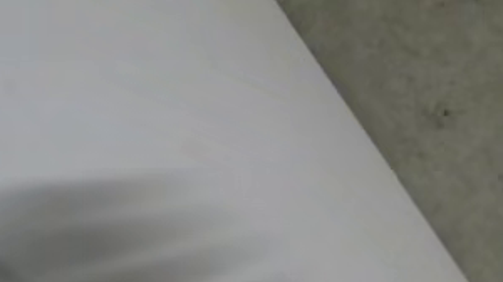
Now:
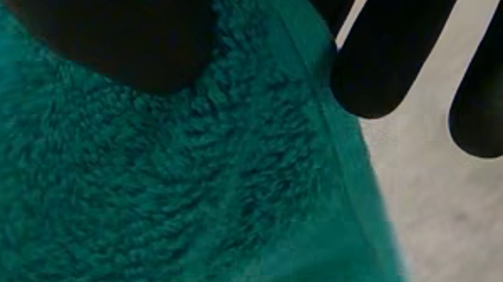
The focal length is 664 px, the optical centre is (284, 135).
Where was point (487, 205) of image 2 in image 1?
out of view
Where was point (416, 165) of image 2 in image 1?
out of view
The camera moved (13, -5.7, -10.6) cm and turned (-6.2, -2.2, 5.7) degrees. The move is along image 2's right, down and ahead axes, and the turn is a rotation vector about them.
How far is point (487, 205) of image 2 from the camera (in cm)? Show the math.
In image 1: out of view, so can't triangulate
Estimated depth ≈ 68.3 cm
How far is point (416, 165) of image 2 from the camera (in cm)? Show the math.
In image 1: out of view, so can't triangulate
Estimated depth ≈ 71.1 cm
